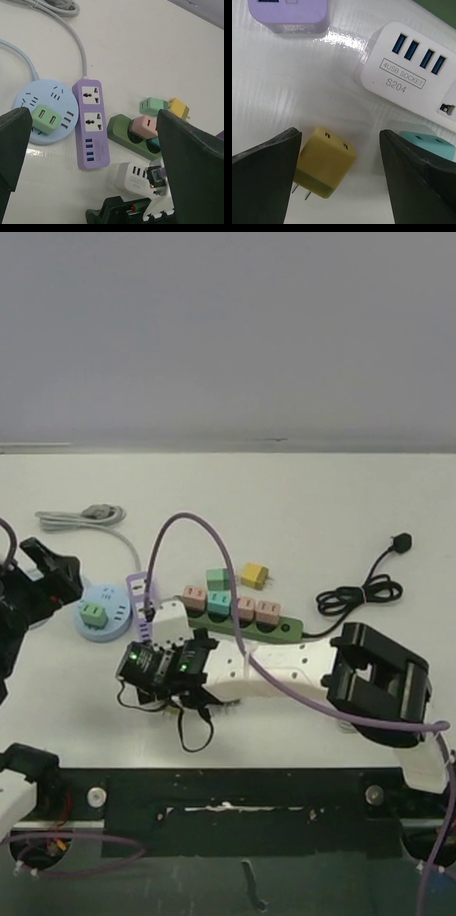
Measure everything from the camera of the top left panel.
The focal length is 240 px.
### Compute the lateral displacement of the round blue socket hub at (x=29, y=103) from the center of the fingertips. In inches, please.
4.4 inches left

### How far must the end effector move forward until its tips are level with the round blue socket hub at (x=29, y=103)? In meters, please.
about 0.135 meters

